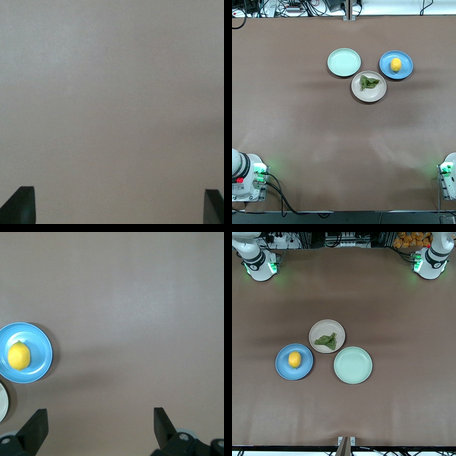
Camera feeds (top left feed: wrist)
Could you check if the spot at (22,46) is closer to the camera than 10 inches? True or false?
false
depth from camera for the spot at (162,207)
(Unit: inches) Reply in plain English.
The range from the camera to the spot at (162,207) is 26.0 inches.
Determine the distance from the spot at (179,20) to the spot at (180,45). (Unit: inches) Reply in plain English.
As the crow flies, the spot at (179,20) to the spot at (180,45) is 2.1 inches.
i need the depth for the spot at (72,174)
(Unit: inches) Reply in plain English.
The spot at (72,174) sits 26.4 inches from the camera.
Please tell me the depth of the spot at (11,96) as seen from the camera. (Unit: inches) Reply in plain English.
The camera is separated from the spot at (11,96) by 25.7 inches.
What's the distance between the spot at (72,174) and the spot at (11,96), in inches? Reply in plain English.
The straight-line distance between the spot at (72,174) and the spot at (11,96) is 8.6 inches.
